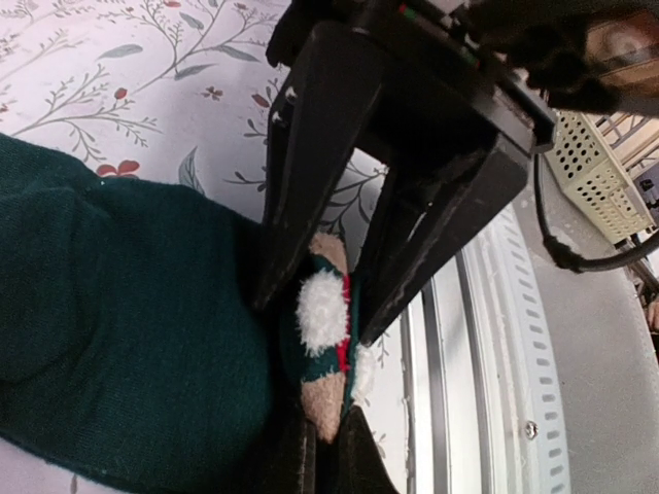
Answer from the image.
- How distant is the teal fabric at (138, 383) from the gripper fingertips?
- 5.4cm
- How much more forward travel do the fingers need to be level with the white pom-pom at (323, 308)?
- 1.0cm
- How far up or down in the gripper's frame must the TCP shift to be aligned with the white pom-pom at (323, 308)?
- Up: 3.4cm
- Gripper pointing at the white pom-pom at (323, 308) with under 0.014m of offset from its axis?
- No
